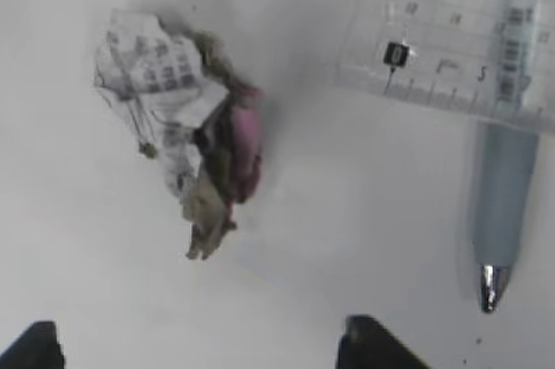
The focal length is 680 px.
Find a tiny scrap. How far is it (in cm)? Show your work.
Location: (169, 83)
Edge pixels: (136, 12), (239, 202)
Apparent span = √((239 − 136)² + (202 − 12)²) = 216 px
Real span ≈ 5.2 cm
Depth = focal length × real span / apparent span = 680 × 5.2 / 216 = 16.4 cm
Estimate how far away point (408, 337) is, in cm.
20.3
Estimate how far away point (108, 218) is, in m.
0.202
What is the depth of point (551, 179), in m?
0.178
